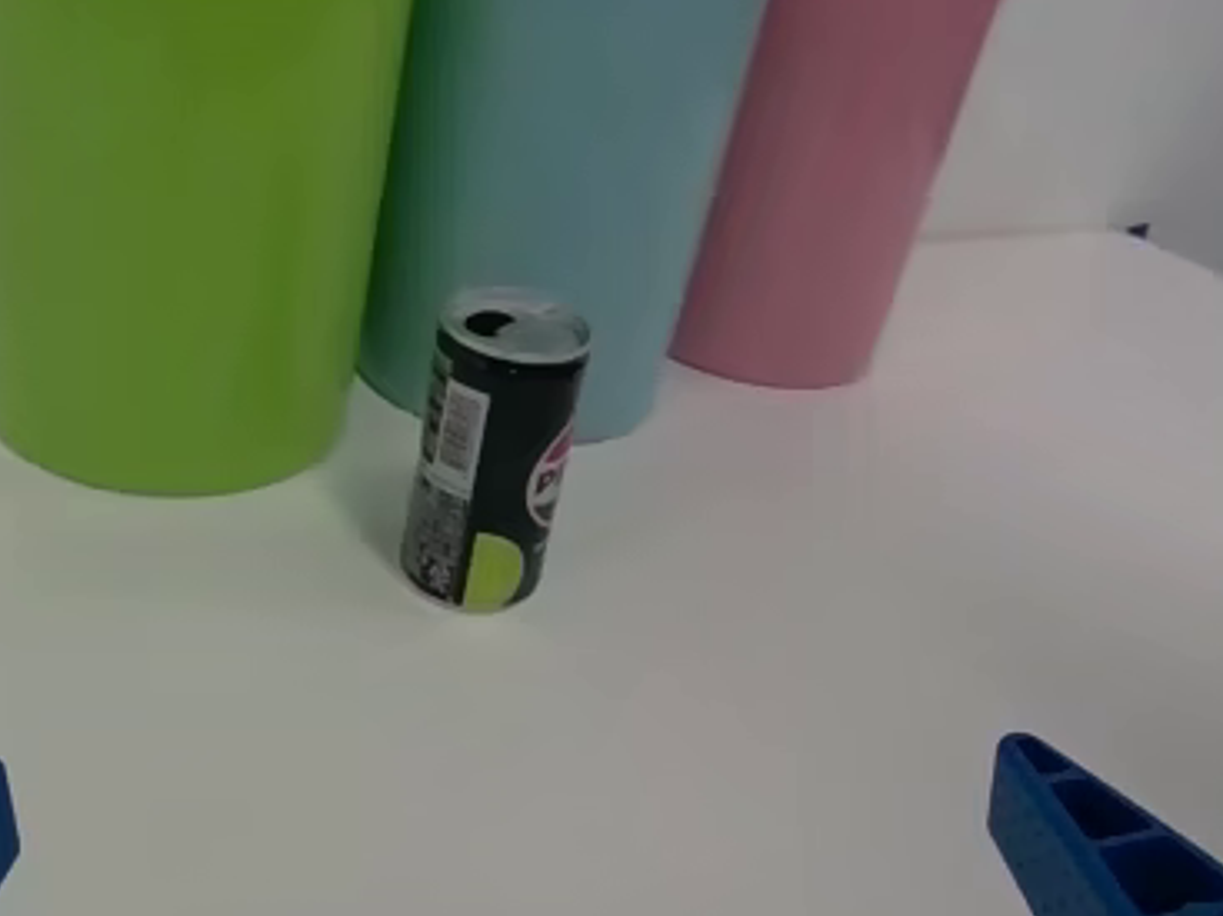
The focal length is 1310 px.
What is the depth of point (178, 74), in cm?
41.6
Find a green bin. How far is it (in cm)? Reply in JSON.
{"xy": [181, 148], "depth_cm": 42.9}
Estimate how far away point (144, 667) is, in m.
0.408
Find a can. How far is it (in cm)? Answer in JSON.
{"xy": [494, 448], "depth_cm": 43.2}
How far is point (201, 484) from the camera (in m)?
0.498
